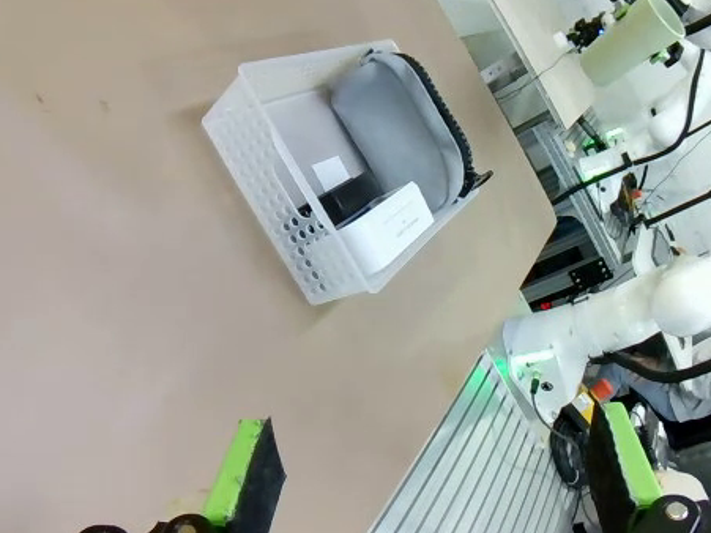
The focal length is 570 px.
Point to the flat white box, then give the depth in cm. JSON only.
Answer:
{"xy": [393, 221], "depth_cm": 51.4}

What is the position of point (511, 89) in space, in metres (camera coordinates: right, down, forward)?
(0.594, -0.680, 2.064)

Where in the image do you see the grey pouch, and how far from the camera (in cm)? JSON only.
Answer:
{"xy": [393, 137], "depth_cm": 61.2}

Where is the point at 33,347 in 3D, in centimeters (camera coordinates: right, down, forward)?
(-19.8, 5.1, 31.2)

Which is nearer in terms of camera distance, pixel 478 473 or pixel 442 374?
pixel 442 374

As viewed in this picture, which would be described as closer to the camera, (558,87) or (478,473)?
(478,473)

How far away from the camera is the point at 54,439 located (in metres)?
0.301

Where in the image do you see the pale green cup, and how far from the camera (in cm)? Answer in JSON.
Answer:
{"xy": [629, 37], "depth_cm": 72.8}

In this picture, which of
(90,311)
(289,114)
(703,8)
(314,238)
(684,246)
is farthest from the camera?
(684,246)

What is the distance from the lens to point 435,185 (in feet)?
1.987

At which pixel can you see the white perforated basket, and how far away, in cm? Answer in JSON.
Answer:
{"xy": [271, 166], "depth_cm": 45.4}

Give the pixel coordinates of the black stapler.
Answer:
(350, 199)

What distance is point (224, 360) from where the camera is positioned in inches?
16.42

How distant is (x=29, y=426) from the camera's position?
0.959 feet

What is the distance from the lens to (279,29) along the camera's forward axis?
60.9cm

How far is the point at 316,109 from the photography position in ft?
1.993

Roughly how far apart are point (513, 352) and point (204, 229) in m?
0.717

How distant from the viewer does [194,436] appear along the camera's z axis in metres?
0.375

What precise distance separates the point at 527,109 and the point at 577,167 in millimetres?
418

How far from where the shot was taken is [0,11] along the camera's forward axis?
0.351 m

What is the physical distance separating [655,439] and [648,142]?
3.550ft

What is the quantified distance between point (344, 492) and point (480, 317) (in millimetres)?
334
